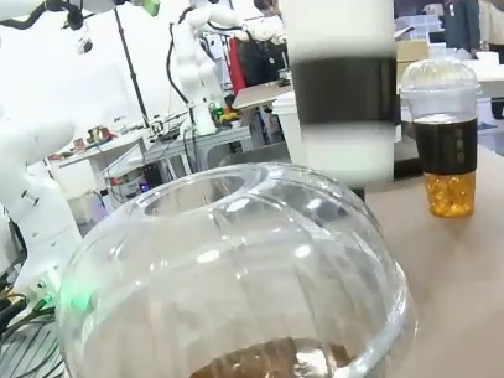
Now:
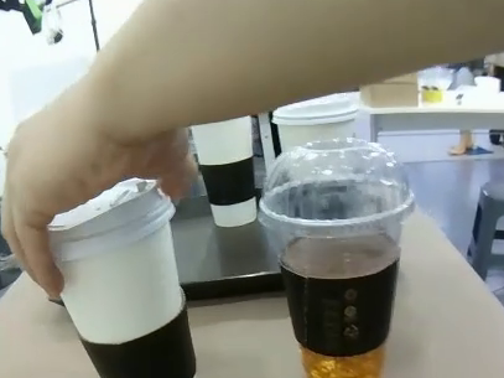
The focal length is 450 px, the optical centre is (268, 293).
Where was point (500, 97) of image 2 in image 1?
[502, 67]
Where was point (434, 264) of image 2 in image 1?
[481, 160]
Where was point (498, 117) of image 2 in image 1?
[502, 84]
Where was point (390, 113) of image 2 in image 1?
hidden
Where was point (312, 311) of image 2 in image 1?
[438, 146]
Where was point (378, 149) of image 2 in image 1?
[459, 61]
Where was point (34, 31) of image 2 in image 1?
[212, 0]
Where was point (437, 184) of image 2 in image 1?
hidden
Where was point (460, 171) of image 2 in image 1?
hidden
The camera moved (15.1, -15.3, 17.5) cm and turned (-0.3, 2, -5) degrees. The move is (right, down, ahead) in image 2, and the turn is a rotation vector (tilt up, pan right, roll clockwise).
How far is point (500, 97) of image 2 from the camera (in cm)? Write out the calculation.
Same point in image 1: (502, 67)
Lens distortion: too large to triangulate
Estimated depth ≈ 167.4 cm
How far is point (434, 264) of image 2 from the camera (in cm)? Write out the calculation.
Same point in image 1: (481, 160)
Lens distortion: too large to triangulate
Estimated depth ≈ 47.2 cm
